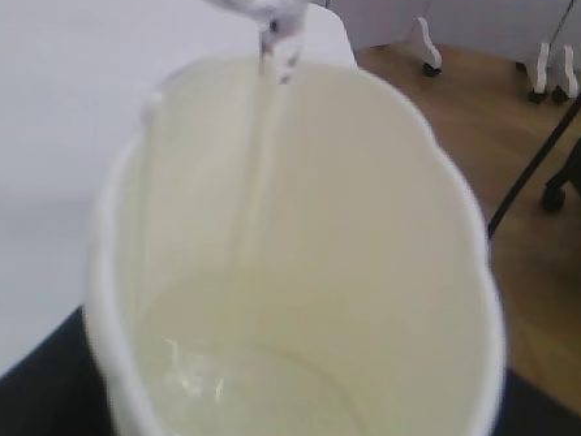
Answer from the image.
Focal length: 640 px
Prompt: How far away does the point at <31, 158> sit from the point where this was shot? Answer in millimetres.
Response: ~303 millimetres

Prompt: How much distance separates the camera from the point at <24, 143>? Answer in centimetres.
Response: ~30.8 centimetres

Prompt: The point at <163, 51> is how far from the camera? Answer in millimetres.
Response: ~401 millimetres

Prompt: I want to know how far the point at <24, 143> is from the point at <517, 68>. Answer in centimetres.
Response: ~196.0 centimetres

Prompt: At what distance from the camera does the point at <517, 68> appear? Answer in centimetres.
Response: ~202.8 centimetres

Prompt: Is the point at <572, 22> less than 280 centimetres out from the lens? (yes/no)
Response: Yes

